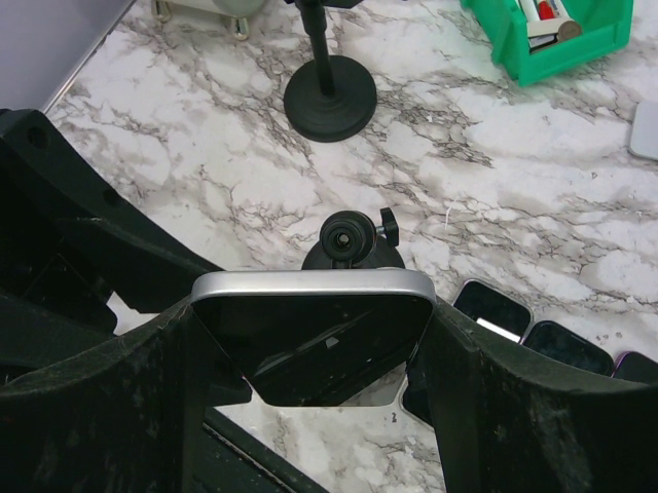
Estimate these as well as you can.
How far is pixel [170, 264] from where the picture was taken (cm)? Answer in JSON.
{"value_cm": 16.4}
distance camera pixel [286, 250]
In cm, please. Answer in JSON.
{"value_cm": 45.1}
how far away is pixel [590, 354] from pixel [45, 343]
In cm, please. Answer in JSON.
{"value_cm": 42.1}
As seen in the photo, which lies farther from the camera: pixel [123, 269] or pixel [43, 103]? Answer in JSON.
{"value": "pixel [43, 103]"}
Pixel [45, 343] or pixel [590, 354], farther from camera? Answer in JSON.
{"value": "pixel [590, 354]"}
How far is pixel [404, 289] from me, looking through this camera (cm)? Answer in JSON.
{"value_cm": 10.6}
